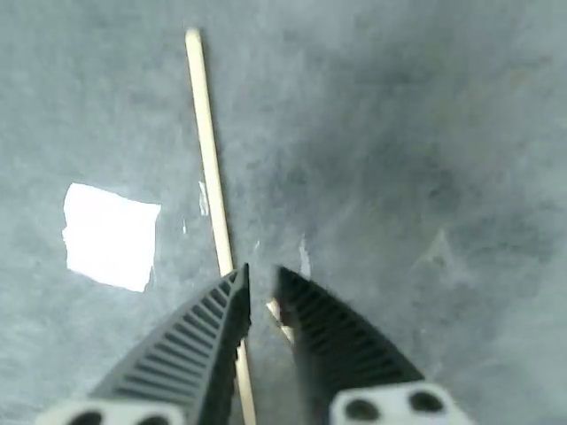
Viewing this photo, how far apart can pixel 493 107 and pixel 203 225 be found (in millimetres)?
128

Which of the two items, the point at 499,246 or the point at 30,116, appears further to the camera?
the point at 499,246

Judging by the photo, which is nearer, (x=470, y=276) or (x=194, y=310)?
(x=194, y=310)

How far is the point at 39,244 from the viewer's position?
166 millimetres

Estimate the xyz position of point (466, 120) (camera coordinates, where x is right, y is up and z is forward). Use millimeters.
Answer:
(75, 37, 162)

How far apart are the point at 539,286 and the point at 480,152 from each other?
70mm

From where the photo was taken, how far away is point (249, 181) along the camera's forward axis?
6.47 inches

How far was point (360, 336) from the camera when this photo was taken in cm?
9.4

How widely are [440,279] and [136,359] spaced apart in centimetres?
13.8

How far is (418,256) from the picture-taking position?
0.176 metres

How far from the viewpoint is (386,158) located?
0.540 ft

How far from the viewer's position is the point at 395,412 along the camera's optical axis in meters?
0.070

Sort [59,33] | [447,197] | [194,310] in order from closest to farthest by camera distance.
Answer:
1. [194,310]
2. [59,33]
3. [447,197]

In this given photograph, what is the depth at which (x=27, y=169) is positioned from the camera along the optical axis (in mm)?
159

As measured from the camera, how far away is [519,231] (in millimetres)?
176

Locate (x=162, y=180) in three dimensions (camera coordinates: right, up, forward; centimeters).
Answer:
(-4.9, 1.3, 16.2)

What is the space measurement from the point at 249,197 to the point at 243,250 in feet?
0.077

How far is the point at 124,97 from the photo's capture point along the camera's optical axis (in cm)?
15.4

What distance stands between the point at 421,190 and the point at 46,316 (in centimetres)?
17.0

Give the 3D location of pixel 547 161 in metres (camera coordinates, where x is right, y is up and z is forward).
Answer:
(0.111, 0.022, 0.168)

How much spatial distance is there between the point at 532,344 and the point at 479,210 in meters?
0.075

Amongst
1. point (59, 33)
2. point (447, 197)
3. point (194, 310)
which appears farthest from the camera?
point (447, 197)
